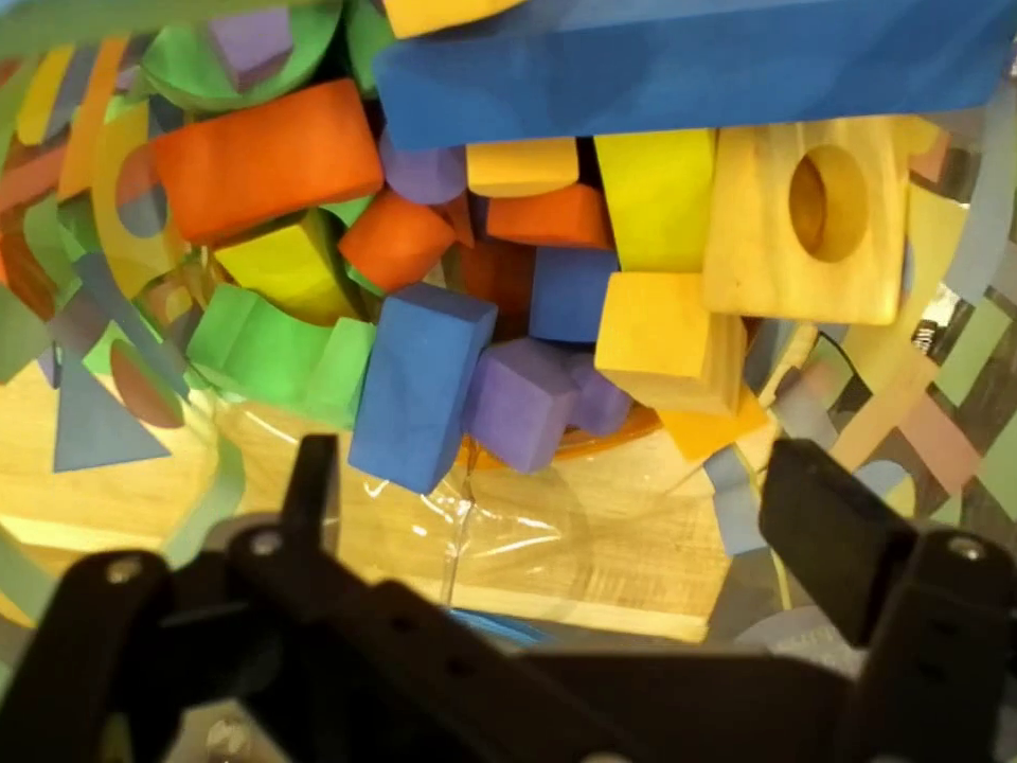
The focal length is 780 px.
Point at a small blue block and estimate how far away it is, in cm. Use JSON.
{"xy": [570, 291], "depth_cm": 31.6}
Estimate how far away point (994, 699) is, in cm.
8.0
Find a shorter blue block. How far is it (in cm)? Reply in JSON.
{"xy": [411, 393], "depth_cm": 30.2}
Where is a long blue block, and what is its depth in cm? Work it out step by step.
Location: (687, 78)
Edge pixels: (377, 83), (1016, 35)
Size in pixels = sqrt((1016 - 377)^2 + (83 - 35)^2) = 641 px
Physical size: about 16.7 cm
Depth = focal length * physical size / size in pixels = 780 * 16.7 / 641 = 20.3 cm
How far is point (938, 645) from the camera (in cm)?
8.7
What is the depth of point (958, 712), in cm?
7.6
